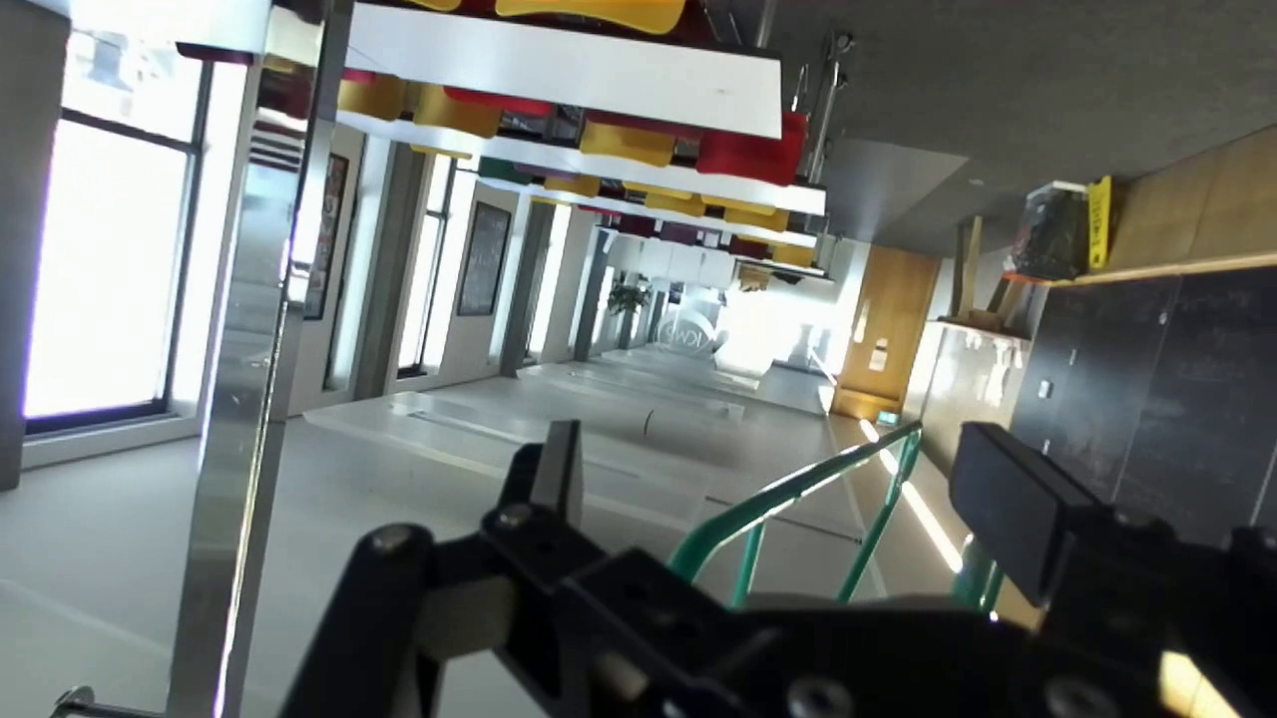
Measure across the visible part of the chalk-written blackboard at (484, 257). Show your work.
Physical span ≈ 112.2 cm
Edges: (475, 315), (494, 206)
Span in the image = √((494 − 475)² + (315 − 206)²) = 111 px
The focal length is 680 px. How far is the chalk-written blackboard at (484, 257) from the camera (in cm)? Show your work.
Distance = focal length × physical span ÷ span in the image = 680 × 112.2 ÷ 111 = 687.4 cm
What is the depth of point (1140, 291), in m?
4.031
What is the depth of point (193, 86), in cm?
408.4
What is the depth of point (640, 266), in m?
7.586
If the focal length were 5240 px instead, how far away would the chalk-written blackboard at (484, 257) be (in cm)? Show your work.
Distance = focal length × physical span ÷ span in the image = 5240 × 112.2 ÷ 111 = 5296.6 cm
